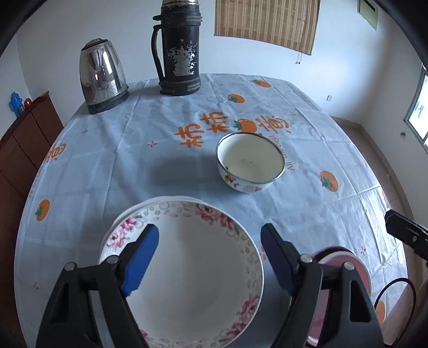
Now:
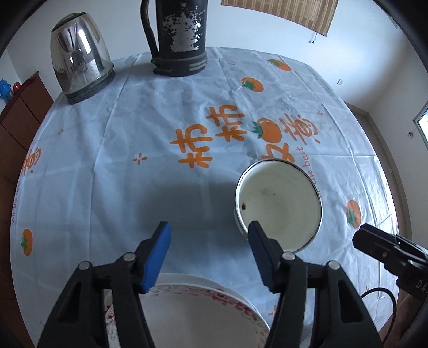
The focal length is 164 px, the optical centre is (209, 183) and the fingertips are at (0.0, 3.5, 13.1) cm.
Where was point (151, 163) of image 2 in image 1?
[160, 146]
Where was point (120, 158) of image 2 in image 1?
[137, 144]
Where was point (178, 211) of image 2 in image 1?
[178, 172]
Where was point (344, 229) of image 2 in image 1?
[320, 190]
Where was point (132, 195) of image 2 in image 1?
[145, 164]
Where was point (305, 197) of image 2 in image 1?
[271, 156]
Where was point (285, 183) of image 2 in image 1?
[256, 150]
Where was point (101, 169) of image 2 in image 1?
[122, 151]
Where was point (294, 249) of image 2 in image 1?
[261, 181]
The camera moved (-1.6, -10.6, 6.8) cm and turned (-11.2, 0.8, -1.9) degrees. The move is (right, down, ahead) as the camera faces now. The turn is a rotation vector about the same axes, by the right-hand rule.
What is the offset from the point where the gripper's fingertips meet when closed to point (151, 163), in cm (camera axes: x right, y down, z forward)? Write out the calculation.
Same point in image 1: (160, 146)
Lens distortion: small
With the camera's turn undone = (160, 146) rotated by (11.2, -0.8, 1.9) degrees = (156, 108)
Disparity in y = 108 - 163 = -55 px
Pixels from centre = 108 - 183 = -75 px
Depth = (focal length * move down - pixels from centre * move ahead) / disparity = (164 * (-10.6) - (-75) * 6.8) / (-55) = (-1738.4 - (-510)) / (-55) = -1228.4 / (-55) = 22.3 cm
Right of the camera ≈ -8.3 cm
Down from the camera ≈ -2.8 cm
Offset = (right, down, depth) - fingertips = (-8.3, -2.8, 22.3) - (0.0, 3.5, 13.1) = (-8.3, -6.3, 9.2) cm
Between the fingers? no
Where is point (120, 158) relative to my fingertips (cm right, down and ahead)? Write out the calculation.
Same point in image 1: (137, 144)
Lens distortion: large, but it mostly cancels out here
With the camera's turn undone = (137, 144) rotated by (11.2, -0.8, 1.9) degrees = (131, 105)
Disparity in y = 105 - 158 = -53 px
Pixels from centre = 105 - 183 = -78 px
Depth = (focal length * move down - pixels from centre * move ahead) / disparity = (164 * (-10.6) - (-78) * 6.8) / (-53) = (-1738.4 - (-530.4)) / (-53) = -1208 / (-53) = 22.8 cm
Right of the camera ≈ -13.9 cm
Down from the camera ≈ -3.8 cm
Offset = (right, down, depth) - fingertips = (-13.9, -3.8, 22.8) - (0.0, 3.5, 13.1) = (-13.9, -7.3, 9.7) cm
Between the fingers? no
